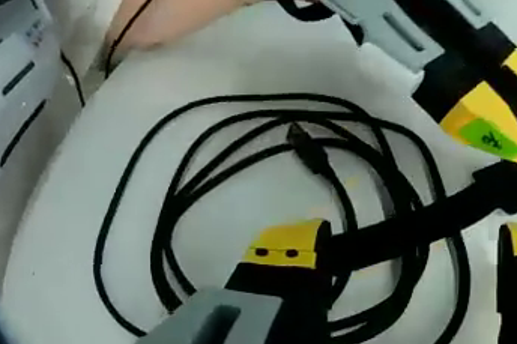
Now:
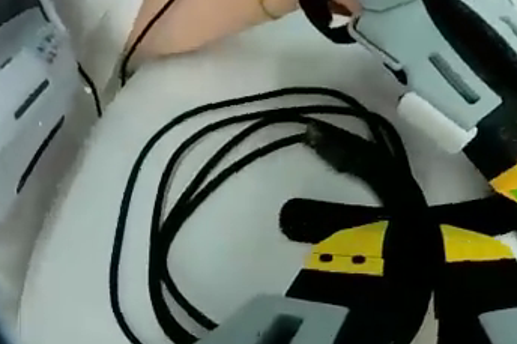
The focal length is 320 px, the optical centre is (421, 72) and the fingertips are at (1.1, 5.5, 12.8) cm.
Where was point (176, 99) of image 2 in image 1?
[158, 92]
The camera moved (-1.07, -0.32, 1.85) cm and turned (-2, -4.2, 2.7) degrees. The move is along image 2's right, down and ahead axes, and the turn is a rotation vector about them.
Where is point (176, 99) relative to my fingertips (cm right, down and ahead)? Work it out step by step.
In image 1: (158, 92)
Lens distortion: too large to triangulate
Estimated depth: about 19.5 cm
Right of the camera: about -19.2 cm
Down from the camera: about 2.2 cm
From the fingertips = (right, down, depth) - fingertips = (-19.2, 2.2, 19.5) - (1.1, 5.5, 12.8) = (-20.3, -3.3, 6.7) cm
Would the fingertips close on that exact spot? no
